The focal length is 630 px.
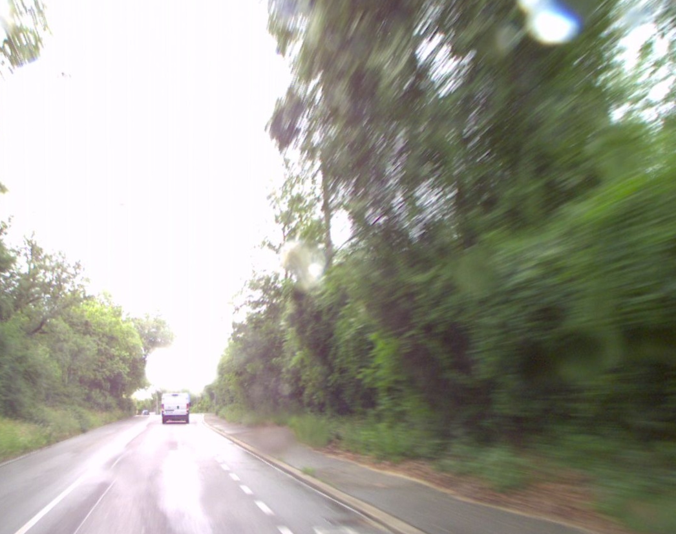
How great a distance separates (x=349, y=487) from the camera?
10017 mm

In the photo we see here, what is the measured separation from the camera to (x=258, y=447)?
60.9 feet

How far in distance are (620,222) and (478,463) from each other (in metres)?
4.00

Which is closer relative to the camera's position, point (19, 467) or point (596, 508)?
point (596, 508)

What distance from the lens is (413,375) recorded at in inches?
517

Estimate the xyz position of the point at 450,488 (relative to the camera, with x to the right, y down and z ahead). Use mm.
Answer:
(1597, 3188, 9507)

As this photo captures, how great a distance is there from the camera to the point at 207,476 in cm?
1193

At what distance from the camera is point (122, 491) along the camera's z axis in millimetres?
9620

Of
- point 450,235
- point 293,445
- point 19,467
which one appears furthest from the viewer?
point 293,445

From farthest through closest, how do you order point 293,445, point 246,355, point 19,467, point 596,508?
point 246,355 > point 293,445 > point 19,467 > point 596,508

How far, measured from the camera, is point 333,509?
8.33 metres

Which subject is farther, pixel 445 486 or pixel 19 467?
pixel 19 467

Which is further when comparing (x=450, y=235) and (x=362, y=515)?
(x=450, y=235)

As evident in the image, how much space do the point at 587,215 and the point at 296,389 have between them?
60.0ft

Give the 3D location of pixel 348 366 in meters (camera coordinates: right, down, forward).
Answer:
(0.23, 2.76, 18.23)

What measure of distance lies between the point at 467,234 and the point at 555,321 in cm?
276

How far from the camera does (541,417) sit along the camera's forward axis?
10.4 metres

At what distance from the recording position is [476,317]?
10.2 m

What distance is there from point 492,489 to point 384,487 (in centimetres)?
163

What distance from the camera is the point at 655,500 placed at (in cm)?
732

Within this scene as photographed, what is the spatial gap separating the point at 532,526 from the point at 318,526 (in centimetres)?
221

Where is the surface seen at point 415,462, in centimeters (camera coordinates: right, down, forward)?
(140, 358, 1203)

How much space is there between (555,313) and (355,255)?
3.43m
